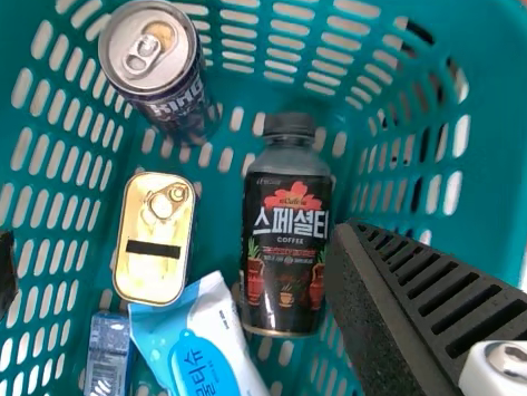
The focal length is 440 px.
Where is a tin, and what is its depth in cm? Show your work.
Position in the image: (157, 239)
Edge pixels: (145, 303), (161, 173)
Size in the image = √((161 − 145)² + (303 − 173)²) = 131 px
Real size ≈ 10.0 cm
Depth = focal length × real size / size in the image = 440 × 10.0 / 131 = 33.6 cm
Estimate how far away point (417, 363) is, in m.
0.072
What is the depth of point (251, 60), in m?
0.337
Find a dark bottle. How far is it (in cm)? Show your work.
Position in the image: (290, 237)
Edge pixels: (277, 335), (293, 113)
Size in the image = √((293 − 277)² + (335 − 113)²) = 223 px
Real size ≈ 16.1 cm
Depth = focal length × real size / size in the image = 440 × 16.1 / 223 = 31.8 cm
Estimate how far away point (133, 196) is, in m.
0.337
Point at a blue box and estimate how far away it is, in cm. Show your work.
Position in the image: (108, 361)
Edge pixels: (87, 357), (129, 362)
Size in the image = √((129 − 87)² + (362 − 357)²) = 42 px
Real size ≈ 3.5 cm
Depth = focal length × real size / size in the image = 440 × 3.5 / 42 = 36.7 cm
